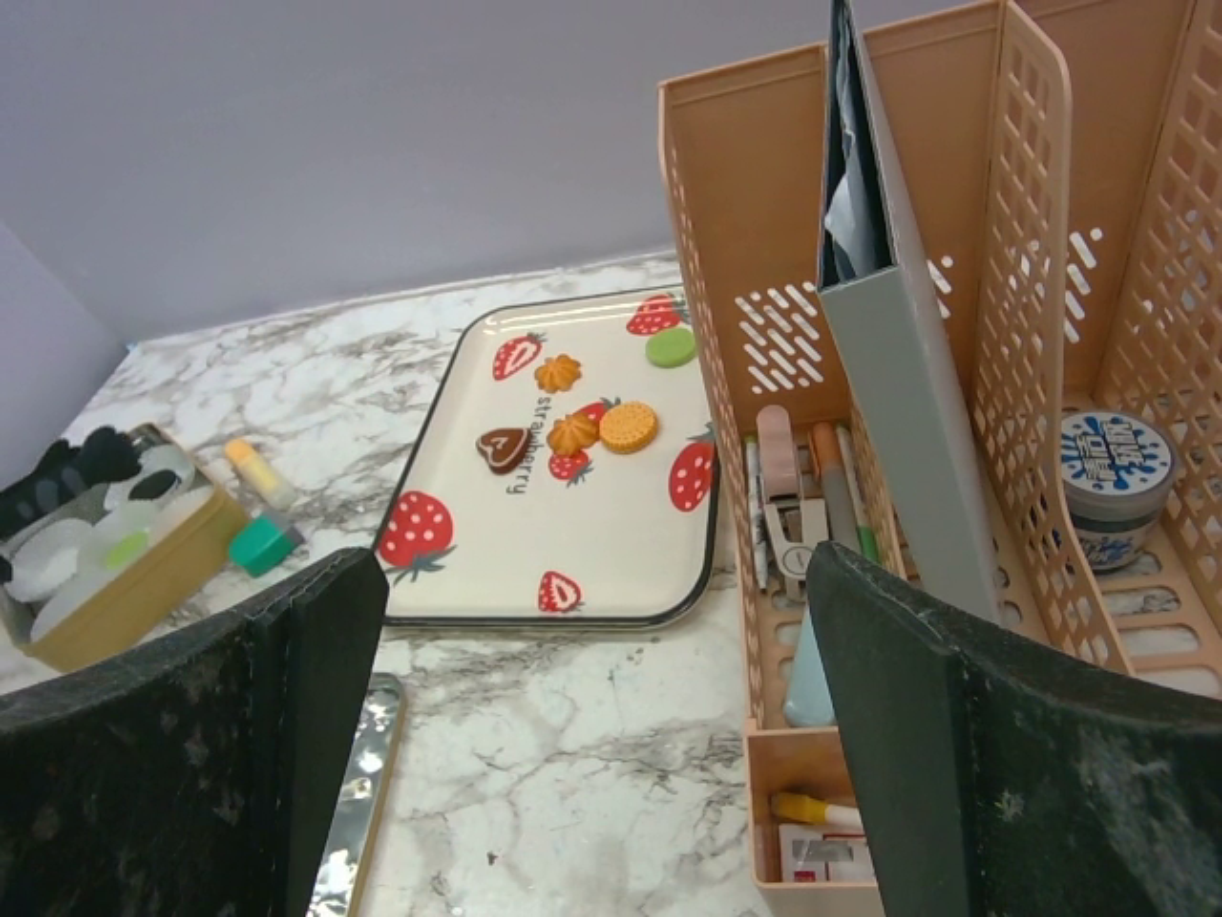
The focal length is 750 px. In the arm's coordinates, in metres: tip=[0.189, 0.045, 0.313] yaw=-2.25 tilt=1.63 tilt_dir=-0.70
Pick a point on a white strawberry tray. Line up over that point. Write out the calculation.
White strawberry tray: pixel (596, 539)
Going straight down, the gripper lands at: (746, 871)
Offset right in the image ≈ -0.090 m
Offset up in the image ≈ 0.248 m
Image right, in the arm's axes = (cos(yaw), sin(yaw)) = (cos(-2.25), sin(-2.25)) = (-0.628, -0.778)
Image up, in the arm's axes = (-sin(yaw), cos(yaw)) = (0.778, -0.628)
Move = offset right × image right + offset up × image up = -0.090 × (-0.628, -0.778) + 0.248 × (0.778, -0.628) = (0.249, -0.086) m
Target = tip + move = (0.189, 0.045) + (0.249, -0.086) = (0.438, -0.041) m
Length of the move = √(0.249² + (-0.086)²) = 0.263 m
Lined up to begin with (within 0.02 m)? 0.263 ≥ 0.02, so no
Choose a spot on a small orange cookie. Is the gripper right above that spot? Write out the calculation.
Small orange cookie: pixel (631, 425)
Going straight down, the gripper lands at: (746, 871)
Offset right in the image ≈ -0.058 m
Offset up in the image ≈ 0.346 m
Image right, in the arm's axes = (cos(yaw), sin(yaw)) = (cos(-2.25), sin(-2.25)) = (-0.628, -0.778)
Image up, in the arm's axes = (-sin(yaw), cos(yaw)) = (0.778, -0.628)
Move = offset right × image right + offset up × image up = -0.058 × (-0.628, -0.778) + 0.346 × (0.778, -0.628) = (0.306, -0.172) m
Target = tip + move = (0.189, 0.045) + (0.306, -0.172) = (0.495, -0.127) m
Length of the move = √(0.306² + (-0.172)²) = 0.351 m
Lined up (within 0.02 m)? 0.351 ≥ 0.02, so no
